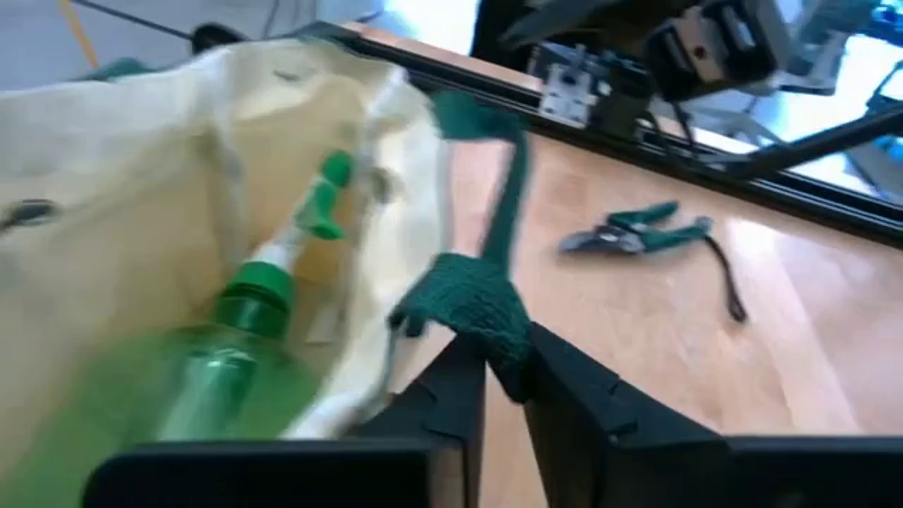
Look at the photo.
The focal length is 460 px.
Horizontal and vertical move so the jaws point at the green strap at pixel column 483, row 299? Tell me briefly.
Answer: Shift it 0.4cm to the left and 1.6cm up.
